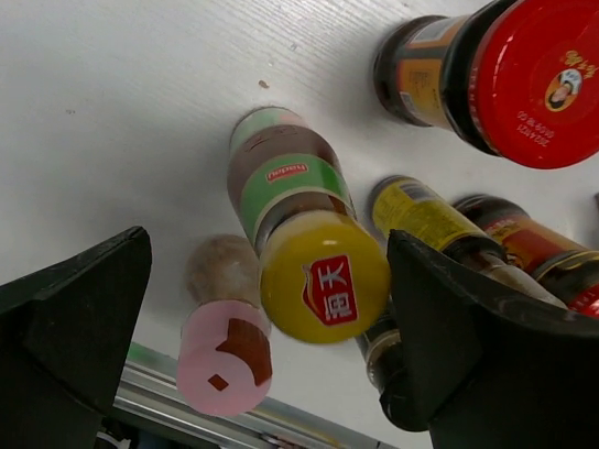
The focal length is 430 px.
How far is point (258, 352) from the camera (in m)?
0.204
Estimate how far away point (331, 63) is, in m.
0.273
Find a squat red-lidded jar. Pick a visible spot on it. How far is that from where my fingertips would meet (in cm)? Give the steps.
Where the fingertips would meet: at (266, 237), depth ≈ 14.9 cm
Squat red-lidded jar: at (534, 77), depth ≈ 15.2 cm
Forward = object depth − fingertip depth = 15.2 − 14.9 = 0.3 cm
Right of the fingertips ≈ 9.5 cm
Down from the fingertips ≈ -5.6 cm
Straight-line distance = √(forward² + right² + down²) = √(0.3² + 9.5² + (-5.6)²) = 11.0 cm
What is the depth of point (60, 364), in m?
0.091
